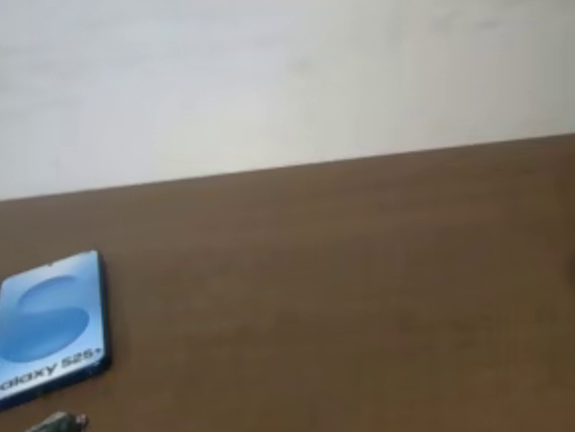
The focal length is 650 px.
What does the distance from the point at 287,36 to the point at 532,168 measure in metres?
0.246

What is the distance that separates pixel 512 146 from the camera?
1.899ft

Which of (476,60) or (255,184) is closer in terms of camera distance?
(476,60)

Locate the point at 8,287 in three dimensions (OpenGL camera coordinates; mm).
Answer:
(-204, -54, -528)

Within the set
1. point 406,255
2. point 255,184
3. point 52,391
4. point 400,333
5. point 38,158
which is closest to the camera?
point 400,333

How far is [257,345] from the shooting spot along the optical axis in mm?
407

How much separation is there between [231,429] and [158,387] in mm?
65

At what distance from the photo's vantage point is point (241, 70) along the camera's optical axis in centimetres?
60.6

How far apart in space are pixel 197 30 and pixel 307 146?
0.142 metres

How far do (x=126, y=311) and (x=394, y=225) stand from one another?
204 mm

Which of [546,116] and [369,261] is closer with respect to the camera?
[369,261]

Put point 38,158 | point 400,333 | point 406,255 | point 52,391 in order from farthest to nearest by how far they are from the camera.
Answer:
point 38,158 > point 406,255 > point 52,391 > point 400,333

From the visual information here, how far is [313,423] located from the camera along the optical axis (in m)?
0.338

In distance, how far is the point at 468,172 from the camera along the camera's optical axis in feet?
1.812

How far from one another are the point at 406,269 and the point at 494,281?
0.063 m

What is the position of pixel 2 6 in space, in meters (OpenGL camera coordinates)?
(-0.244, 0.184, -0.618)

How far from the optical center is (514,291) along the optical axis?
1.283 ft

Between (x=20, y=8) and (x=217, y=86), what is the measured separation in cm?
18.0

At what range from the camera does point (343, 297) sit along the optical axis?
0.431 metres

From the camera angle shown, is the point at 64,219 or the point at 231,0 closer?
the point at 231,0

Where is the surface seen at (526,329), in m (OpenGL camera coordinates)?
(0.139, -0.066, -0.359)

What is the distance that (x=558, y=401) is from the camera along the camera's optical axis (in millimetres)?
307

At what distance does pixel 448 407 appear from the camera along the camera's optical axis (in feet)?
1.058
